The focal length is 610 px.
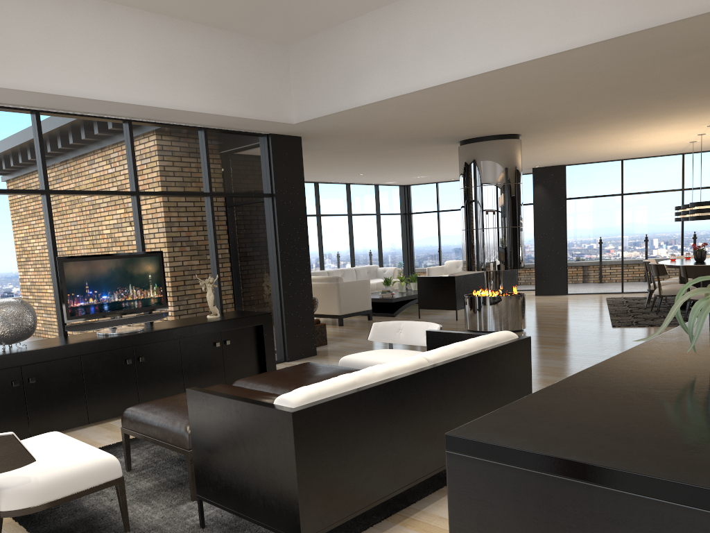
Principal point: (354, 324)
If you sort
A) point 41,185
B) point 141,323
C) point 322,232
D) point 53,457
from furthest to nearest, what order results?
point 322,232 → point 141,323 → point 41,185 → point 53,457

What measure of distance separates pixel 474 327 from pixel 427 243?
685 centimetres

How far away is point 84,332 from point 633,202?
1092 centimetres

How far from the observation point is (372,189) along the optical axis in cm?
1453

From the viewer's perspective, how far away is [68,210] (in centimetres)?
566

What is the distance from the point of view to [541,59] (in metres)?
4.78

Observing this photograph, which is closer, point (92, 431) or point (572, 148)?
point (92, 431)

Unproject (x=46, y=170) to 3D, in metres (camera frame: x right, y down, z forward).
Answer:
(-2.75, -1.38, 5.45)

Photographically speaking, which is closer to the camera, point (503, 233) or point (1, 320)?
point (1, 320)

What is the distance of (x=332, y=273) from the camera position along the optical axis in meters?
13.2

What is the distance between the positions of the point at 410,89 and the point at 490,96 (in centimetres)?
89

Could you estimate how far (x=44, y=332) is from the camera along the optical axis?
555cm

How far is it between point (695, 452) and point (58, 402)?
503 cm

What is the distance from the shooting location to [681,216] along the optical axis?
10497 mm

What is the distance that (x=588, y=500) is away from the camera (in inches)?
36.7

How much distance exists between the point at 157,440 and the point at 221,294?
3352 millimetres

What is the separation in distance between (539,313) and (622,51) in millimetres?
6257

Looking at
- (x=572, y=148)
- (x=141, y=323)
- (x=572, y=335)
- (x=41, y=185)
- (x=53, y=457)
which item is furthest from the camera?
(x=572, y=148)

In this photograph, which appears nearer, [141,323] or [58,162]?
[58,162]

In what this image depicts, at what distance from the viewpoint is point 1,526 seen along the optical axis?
2836 mm

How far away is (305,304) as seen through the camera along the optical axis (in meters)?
7.70

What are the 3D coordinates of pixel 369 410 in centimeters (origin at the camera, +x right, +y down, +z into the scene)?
(7, 40, 284)

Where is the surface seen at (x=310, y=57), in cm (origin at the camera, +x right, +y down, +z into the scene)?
(-47, -280, 640)
